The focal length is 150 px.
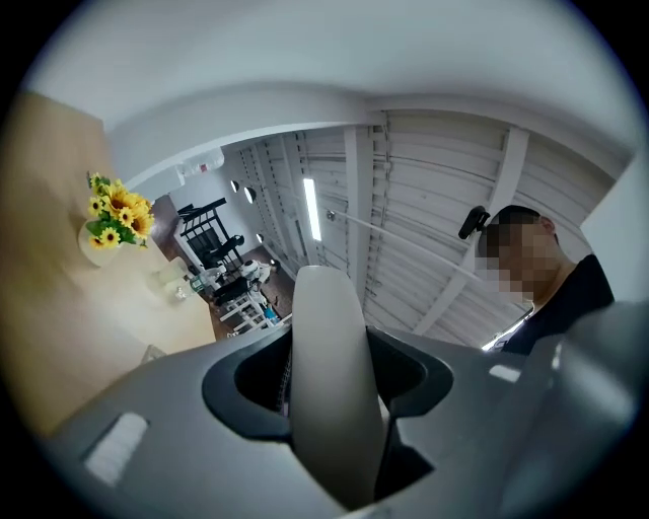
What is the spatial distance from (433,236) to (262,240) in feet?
17.424

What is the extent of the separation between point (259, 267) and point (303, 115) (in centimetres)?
276.4

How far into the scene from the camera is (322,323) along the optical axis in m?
0.090

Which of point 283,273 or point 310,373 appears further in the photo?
point 283,273

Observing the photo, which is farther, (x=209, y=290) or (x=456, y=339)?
(x=209, y=290)

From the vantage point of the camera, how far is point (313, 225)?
2.852m

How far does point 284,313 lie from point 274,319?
5.004 feet

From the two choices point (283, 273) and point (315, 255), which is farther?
point (283, 273)

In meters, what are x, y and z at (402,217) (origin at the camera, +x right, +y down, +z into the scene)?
(1.060, -0.532, 1.982)

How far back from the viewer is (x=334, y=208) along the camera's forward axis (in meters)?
3.025

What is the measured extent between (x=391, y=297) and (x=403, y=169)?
7.824 feet

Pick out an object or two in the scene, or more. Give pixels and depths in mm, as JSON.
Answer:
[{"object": "cream handset", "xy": [327, 334], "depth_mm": 86}]

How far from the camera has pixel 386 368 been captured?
2.56 inches

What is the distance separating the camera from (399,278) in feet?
8.467

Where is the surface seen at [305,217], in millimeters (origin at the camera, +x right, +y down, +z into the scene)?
(-525, -986, 3882)

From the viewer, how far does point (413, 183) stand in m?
1.620

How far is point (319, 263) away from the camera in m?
4.735

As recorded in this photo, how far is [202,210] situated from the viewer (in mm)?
3127
